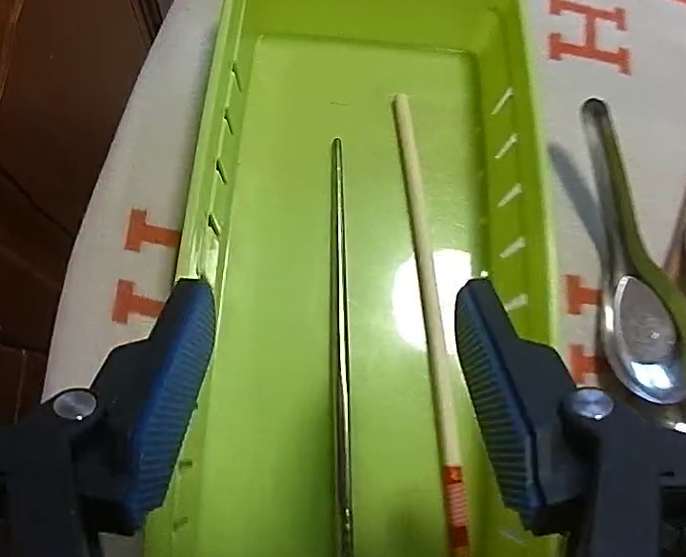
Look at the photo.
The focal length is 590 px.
Is the point at (257,89) out past 10 cm from the camera? Format: JSON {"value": true}
Do you think the point at (336,260) or the point at (599,453) is closer to the camera? Format: JSON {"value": "point at (599,453)"}
What's the distance between the point at (151,152) and the point at (257,89), in cm? Format: JSON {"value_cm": 5.3}
